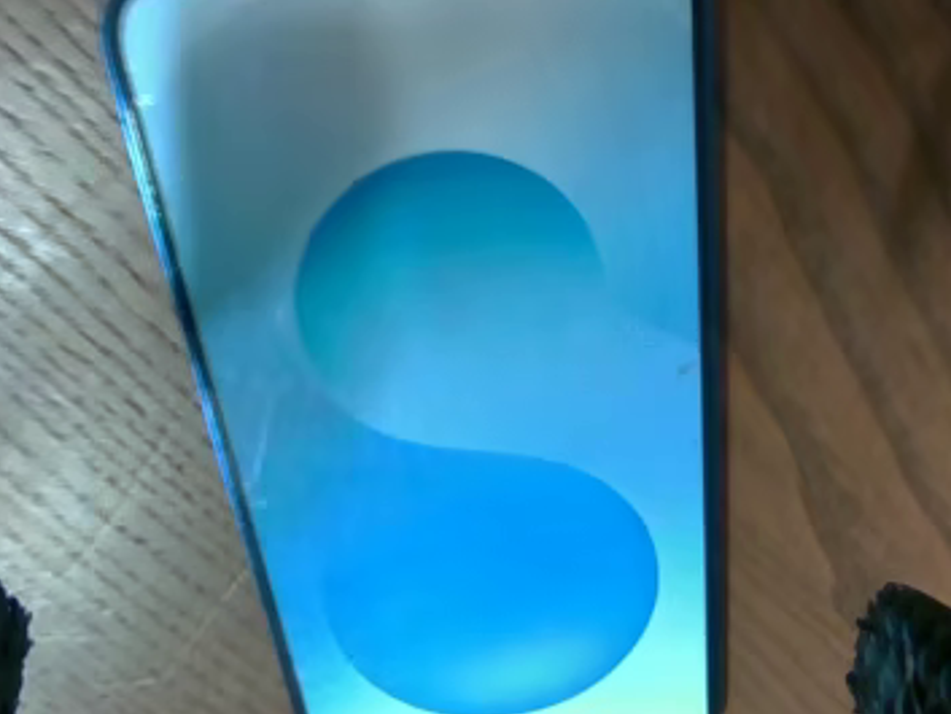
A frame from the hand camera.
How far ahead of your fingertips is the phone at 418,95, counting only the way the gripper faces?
4.9 centimetres
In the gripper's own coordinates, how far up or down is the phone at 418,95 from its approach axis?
4.8 centimetres up
